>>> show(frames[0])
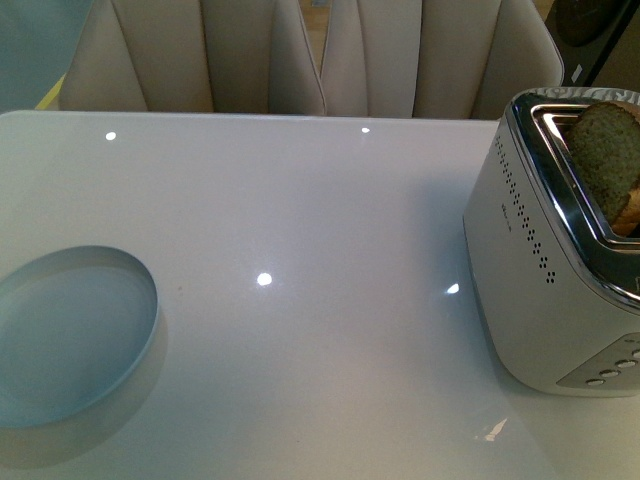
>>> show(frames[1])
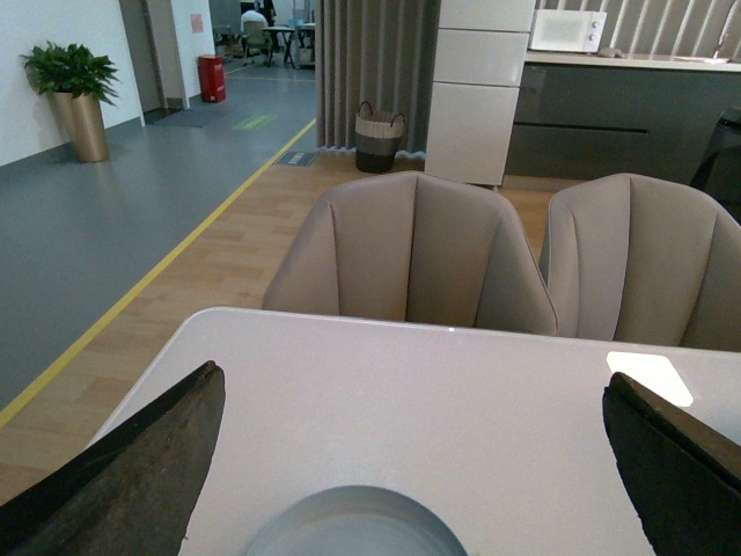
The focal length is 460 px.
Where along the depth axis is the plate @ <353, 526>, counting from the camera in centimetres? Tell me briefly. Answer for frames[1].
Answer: Roughly 42.9 cm.
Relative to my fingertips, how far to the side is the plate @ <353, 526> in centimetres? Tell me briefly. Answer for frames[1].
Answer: Roughly 2.3 cm left for the plate @ <353, 526>.
